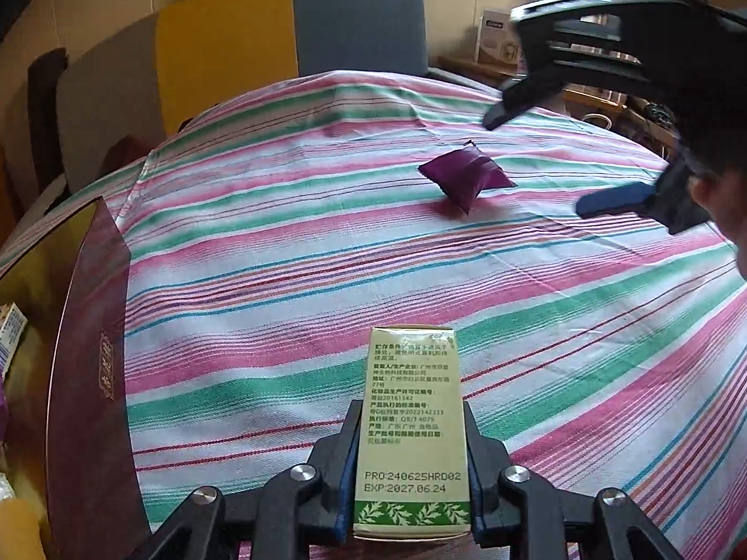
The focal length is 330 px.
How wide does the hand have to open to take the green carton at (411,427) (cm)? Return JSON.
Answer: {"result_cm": 2.9}
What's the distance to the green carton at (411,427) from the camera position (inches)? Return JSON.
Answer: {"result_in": 3.5}
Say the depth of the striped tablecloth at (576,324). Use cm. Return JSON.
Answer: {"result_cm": 16.1}
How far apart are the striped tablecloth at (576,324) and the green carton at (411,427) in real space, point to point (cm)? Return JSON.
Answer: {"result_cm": 11.8}
